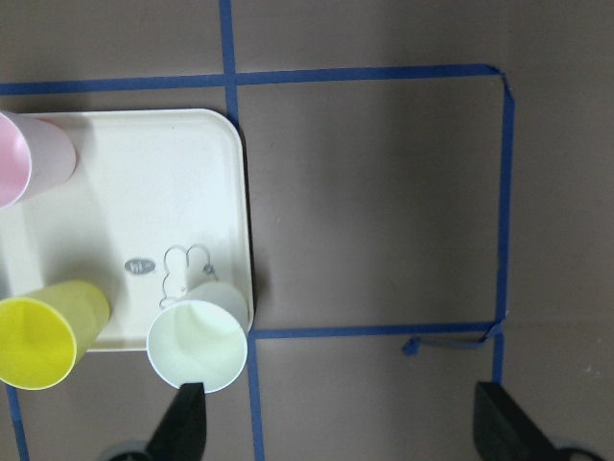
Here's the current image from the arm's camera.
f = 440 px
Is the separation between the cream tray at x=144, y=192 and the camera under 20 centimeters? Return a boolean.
false

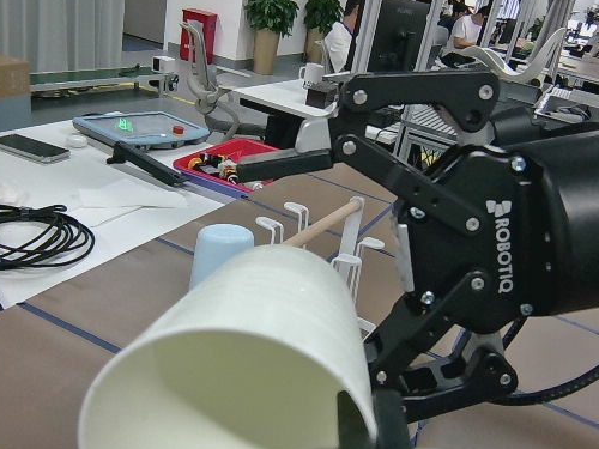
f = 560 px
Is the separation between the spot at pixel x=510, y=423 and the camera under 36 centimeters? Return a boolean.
false

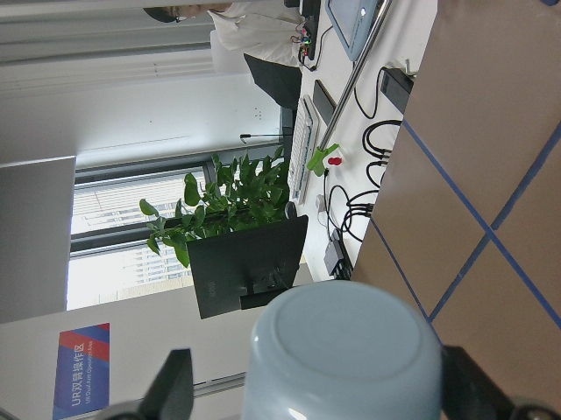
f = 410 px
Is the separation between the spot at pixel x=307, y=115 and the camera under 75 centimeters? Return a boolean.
false

